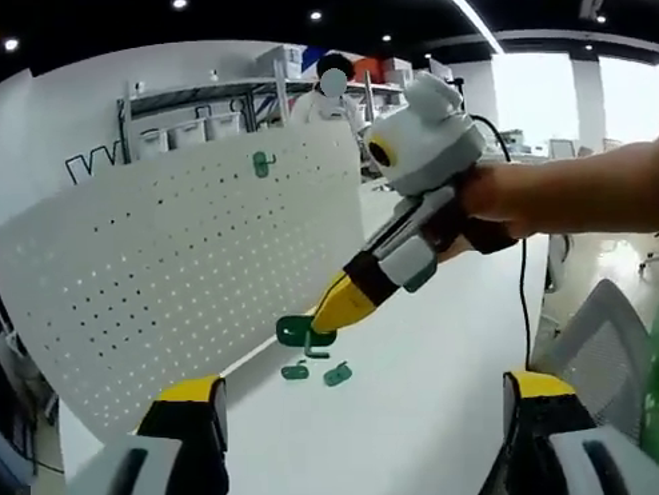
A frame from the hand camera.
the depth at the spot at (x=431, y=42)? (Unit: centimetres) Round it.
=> Close to 390cm.
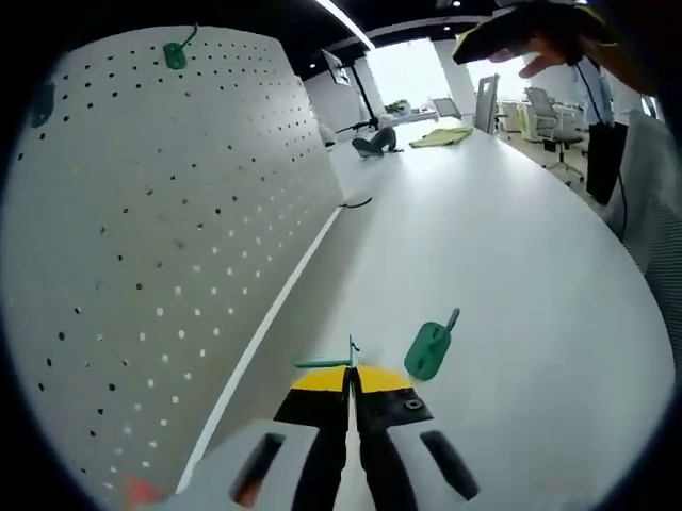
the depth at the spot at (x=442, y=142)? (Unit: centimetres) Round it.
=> Close to 61cm.
